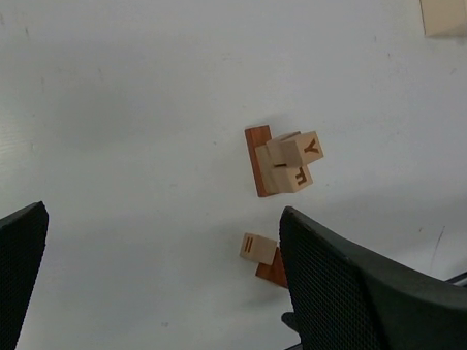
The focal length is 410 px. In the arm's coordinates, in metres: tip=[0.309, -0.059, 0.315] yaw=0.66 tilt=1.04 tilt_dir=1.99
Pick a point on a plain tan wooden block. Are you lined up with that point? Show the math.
Plain tan wooden block: at (258, 248)
Spot straight below the gripper: (67, 207)
Error right in the image ~ 0.223 m
Error up in the image ~ -0.047 m
Image right, in the arm's axes = (cos(yaw), sin(yaw)) = (cos(0.66), sin(0.66)) = (0.790, 0.613)
Image up, in the arm's axes = (-sin(yaw), cos(yaw)) = (-0.613, 0.790)
Move = error right * image right + error up * image up = 0.223 * (0.790, 0.613) + (-0.047) * (-0.613, 0.790) = (0.205, 0.100) m
New position = tip + move = (0.309, -0.059) + (0.205, 0.100) = (0.514, 0.041) m
Length of the move = sqrt(0.205**2 + 0.100**2) = 0.228 m
Lined up (within 0.02 m)? 0.228 >= 0.02, so no
